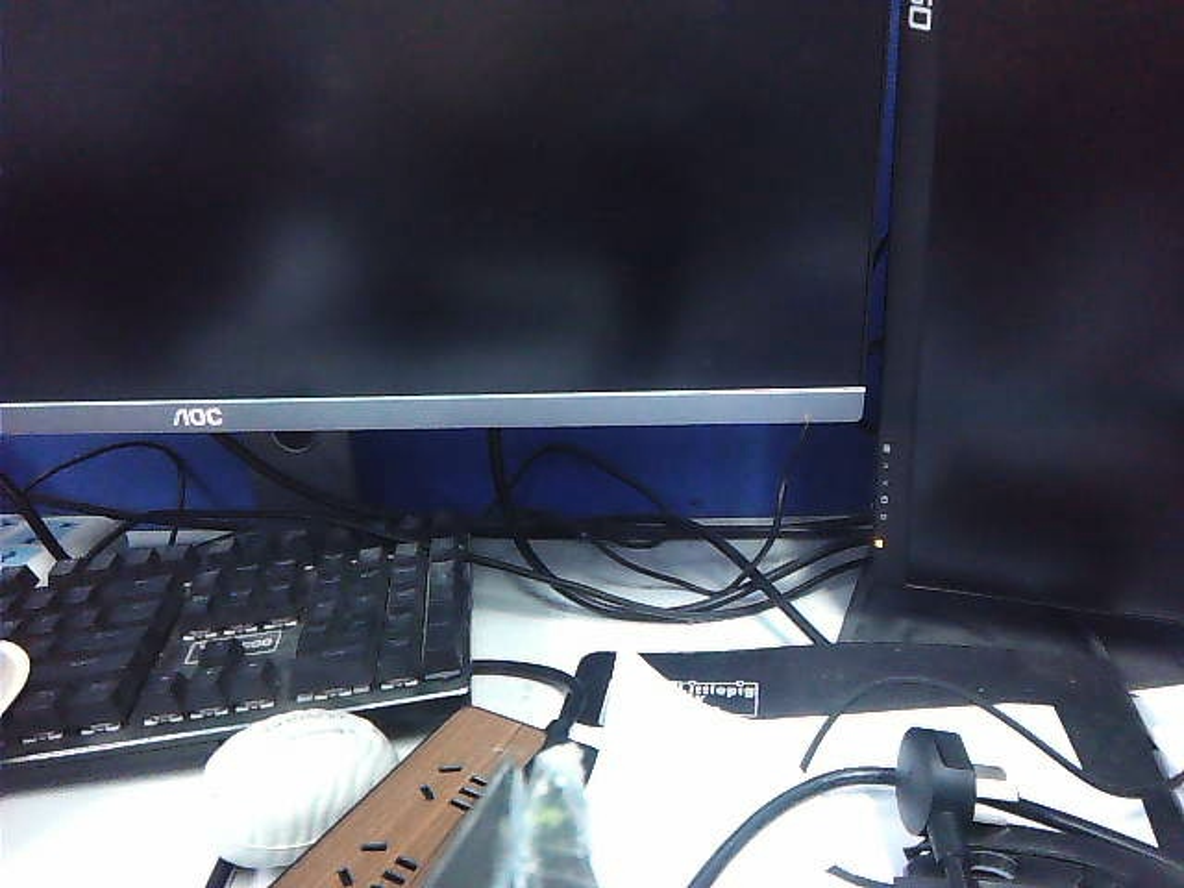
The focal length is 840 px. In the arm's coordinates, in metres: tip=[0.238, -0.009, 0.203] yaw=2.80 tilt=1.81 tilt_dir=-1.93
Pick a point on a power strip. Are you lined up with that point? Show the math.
Power strip: at (417, 805)
Spot straight below the gripper: below the image
Error right in the image ≈ -0.069 m
Error up in the image ≈ 0.169 m
Image right, in the arm's axes = (cos(yaw), sin(yaw)) = (cos(2.80), sin(2.80)) = (-0.942, 0.335)
Image up, in the arm's axes = (-sin(yaw), cos(yaw)) = (-0.335, -0.942)
Move = error right × image right + error up × image up = -0.069 × (-0.942, 0.335) + 0.169 × (-0.335, -0.942) = (0.008, -0.182) m
New position = tip + move = (0.238, -0.009) + (0.008, -0.182) = (0.246, -0.191) m
Length of the move = √(0.008² + (-0.182)²) = 0.182 m
Lined up (within 0.02 m)? 0.182 ≥ 0.02, so no
